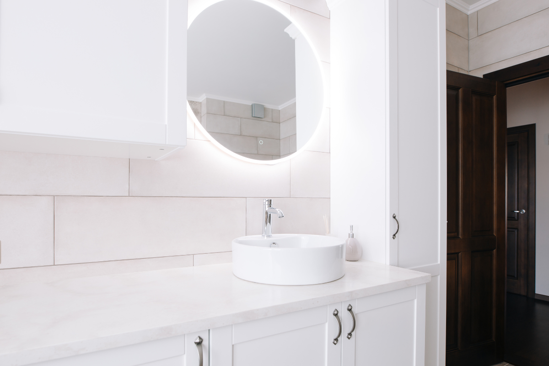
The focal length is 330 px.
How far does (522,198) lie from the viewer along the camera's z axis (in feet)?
12.5

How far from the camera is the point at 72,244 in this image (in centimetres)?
115

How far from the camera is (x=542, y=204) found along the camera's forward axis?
3.67 m

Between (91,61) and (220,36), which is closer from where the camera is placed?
(91,61)

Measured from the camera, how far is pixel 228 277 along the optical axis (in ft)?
3.93

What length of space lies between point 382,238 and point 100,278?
3.76 feet

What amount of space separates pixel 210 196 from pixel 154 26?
0.70 m

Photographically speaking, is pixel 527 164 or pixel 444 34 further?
pixel 527 164

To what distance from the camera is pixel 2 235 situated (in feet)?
3.46

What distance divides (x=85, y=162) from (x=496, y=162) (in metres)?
2.42

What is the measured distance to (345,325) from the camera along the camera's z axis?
1045mm

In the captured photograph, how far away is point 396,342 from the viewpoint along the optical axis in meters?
1.20

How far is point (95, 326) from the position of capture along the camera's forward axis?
0.74m

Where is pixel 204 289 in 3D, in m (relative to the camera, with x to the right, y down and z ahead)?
(-0.22, 0.34, 1.03)

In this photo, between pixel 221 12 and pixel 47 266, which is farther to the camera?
pixel 221 12

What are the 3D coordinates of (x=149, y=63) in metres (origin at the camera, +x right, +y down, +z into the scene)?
(-0.37, -0.35, 0.96)

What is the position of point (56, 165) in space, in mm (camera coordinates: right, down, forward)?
(-760, -60, 1134)

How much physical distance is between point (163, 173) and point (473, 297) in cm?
207

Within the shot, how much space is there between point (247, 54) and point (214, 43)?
0.55ft

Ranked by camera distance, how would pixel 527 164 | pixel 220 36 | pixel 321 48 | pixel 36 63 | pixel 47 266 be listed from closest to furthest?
pixel 36 63, pixel 47 266, pixel 220 36, pixel 321 48, pixel 527 164

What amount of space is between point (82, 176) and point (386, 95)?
128 cm

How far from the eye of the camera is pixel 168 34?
98 cm

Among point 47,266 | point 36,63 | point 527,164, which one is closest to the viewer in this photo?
point 36,63
